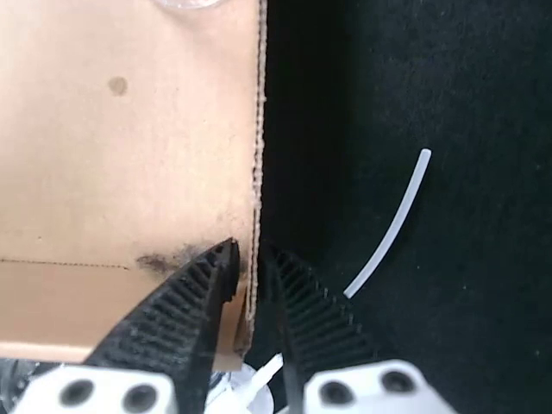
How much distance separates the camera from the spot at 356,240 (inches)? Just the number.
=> 5.6
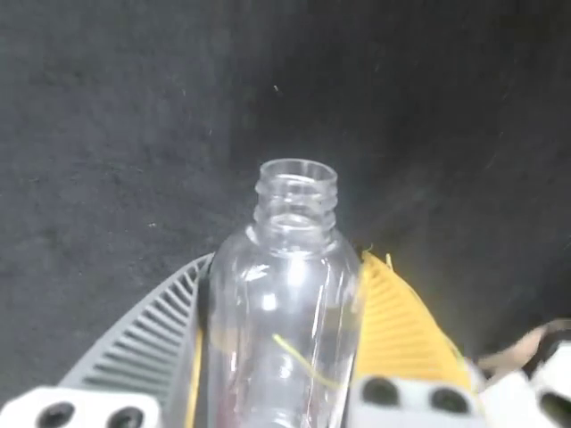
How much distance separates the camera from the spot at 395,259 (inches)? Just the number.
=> 6.7
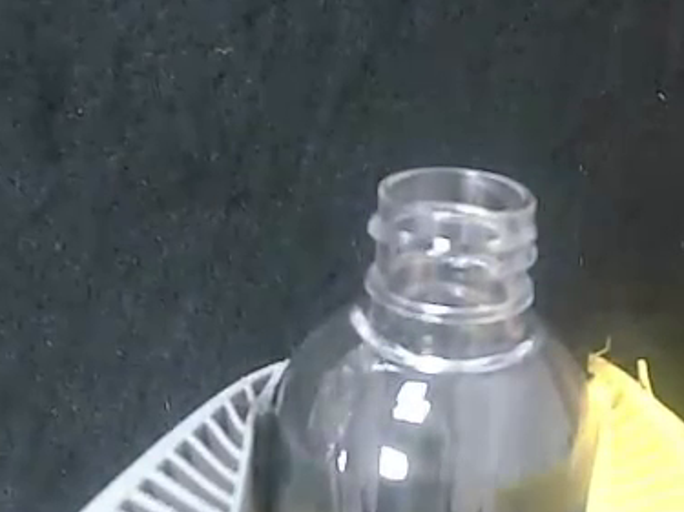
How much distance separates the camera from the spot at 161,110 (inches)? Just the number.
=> 8.1
